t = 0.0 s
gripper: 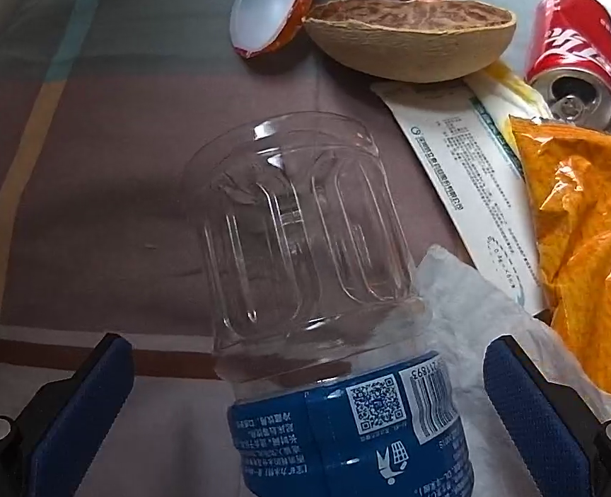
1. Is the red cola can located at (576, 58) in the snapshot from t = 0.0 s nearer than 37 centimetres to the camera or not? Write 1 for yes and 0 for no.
1
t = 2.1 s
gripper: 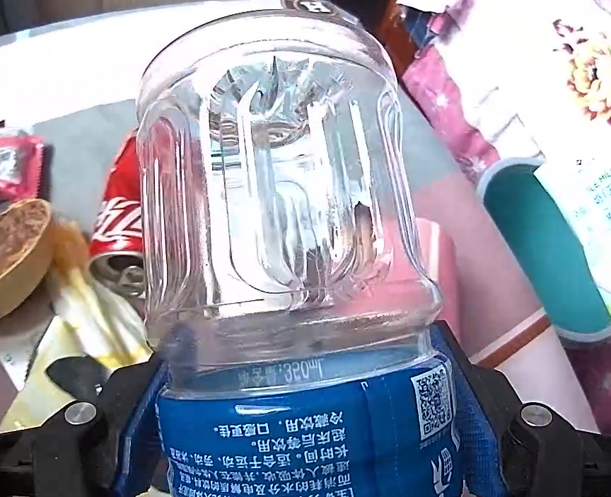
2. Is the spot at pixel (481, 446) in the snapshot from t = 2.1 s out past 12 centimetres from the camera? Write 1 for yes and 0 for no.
0
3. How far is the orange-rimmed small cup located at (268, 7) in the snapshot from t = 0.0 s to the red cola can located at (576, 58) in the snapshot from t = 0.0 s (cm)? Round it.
16
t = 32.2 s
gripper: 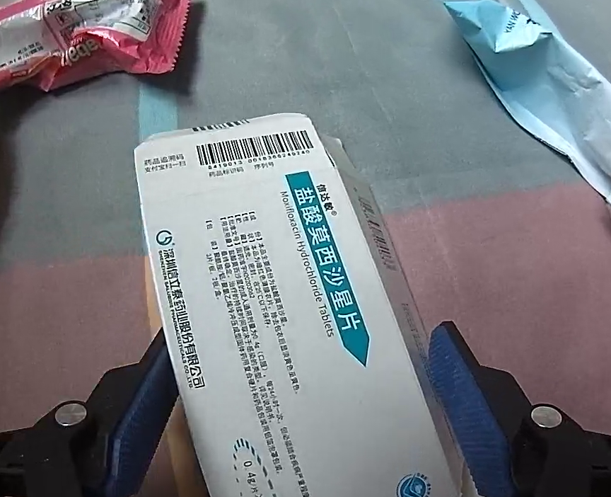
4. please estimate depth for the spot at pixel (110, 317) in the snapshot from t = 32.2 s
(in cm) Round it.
13
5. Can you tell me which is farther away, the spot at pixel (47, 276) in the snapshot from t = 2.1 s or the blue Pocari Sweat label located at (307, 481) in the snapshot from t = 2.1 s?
spot at pixel (47, 276) in the snapshot from t = 2.1 s
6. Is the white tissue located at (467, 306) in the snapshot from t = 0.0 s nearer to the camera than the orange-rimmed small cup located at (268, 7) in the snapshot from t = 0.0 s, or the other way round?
white tissue
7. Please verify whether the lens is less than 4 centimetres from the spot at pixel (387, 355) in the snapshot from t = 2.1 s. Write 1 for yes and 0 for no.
0
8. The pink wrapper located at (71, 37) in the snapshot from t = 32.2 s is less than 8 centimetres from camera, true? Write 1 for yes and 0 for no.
0
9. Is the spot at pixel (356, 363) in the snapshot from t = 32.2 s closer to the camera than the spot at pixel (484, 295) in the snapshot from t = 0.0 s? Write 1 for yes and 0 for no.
1
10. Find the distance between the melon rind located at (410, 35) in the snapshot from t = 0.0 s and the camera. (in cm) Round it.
14
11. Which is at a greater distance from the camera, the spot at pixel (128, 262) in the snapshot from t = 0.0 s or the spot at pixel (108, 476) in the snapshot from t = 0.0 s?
spot at pixel (128, 262) in the snapshot from t = 0.0 s
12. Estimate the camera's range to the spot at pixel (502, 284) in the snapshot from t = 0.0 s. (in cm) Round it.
16
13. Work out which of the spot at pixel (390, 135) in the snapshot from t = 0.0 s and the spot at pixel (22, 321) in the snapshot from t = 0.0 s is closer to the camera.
spot at pixel (22, 321) in the snapshot from t = 0.0 s
